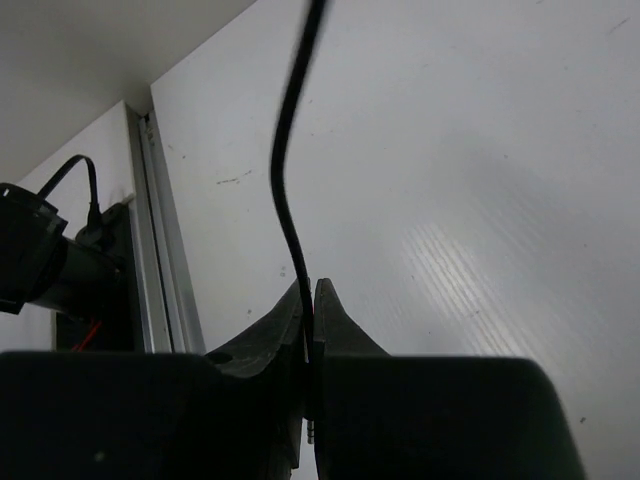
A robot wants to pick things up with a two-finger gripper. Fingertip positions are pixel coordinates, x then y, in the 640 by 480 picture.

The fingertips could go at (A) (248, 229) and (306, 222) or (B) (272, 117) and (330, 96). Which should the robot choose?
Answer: B

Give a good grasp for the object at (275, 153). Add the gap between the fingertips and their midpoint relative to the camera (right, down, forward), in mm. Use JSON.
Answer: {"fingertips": [[268, 153], [322, 135]], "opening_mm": 53, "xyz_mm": [-29, -78, 333]}

